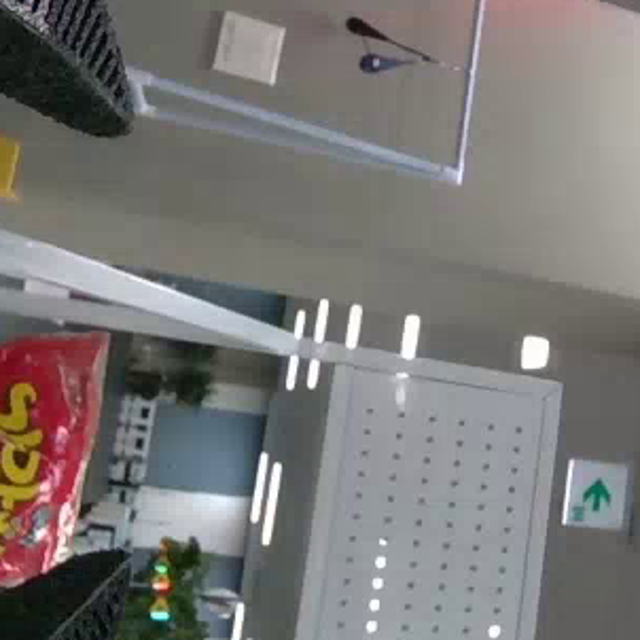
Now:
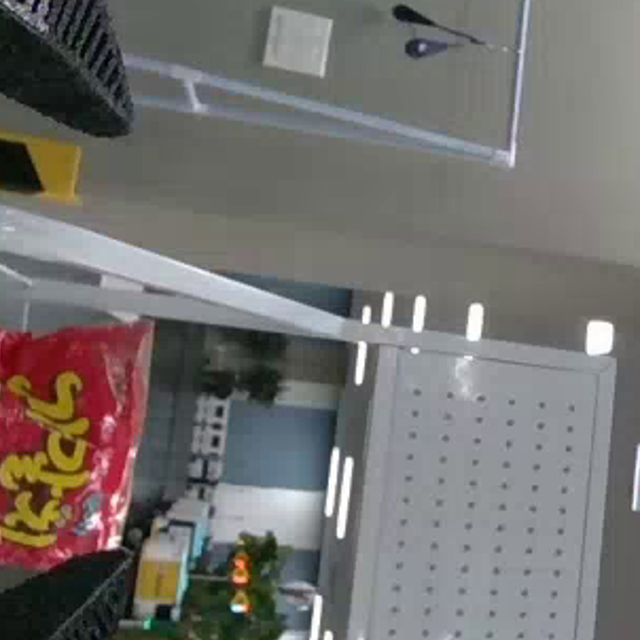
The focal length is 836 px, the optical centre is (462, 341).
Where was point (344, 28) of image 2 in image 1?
[296, 38]
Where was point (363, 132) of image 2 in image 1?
[312, 143]
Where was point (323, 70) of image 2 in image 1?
[273, 79]
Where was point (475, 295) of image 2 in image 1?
[413, 307]
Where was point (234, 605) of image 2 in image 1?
[153, 612]
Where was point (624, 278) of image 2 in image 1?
[563, 298]
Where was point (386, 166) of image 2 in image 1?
[334, 177]
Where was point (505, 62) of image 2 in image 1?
[455, 81]
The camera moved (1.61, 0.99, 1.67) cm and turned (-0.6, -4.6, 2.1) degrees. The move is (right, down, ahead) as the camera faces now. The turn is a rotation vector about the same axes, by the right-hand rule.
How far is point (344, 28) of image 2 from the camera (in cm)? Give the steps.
In image 1: (296, 38)
Lens distortion: small
With the camera's turn undone = (296, 38) rotated by (0.6, 4.6, -2.1) degrees = (353, 37)
Shift in x = 353 - 344 = 9 px, too small to triangulate
Depth ≈ 166.3 cm
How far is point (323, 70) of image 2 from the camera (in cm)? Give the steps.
In image 1: (273, 79)
Lens distortion: small
With the camera's turn undone = (273, 79) rotated by (0.6, 4.6, -2.1) degrees = (332, 79)
Shift in x = 332 - 323 = 9 px, too small to triangulate
Depth ≈ 164.5 cm
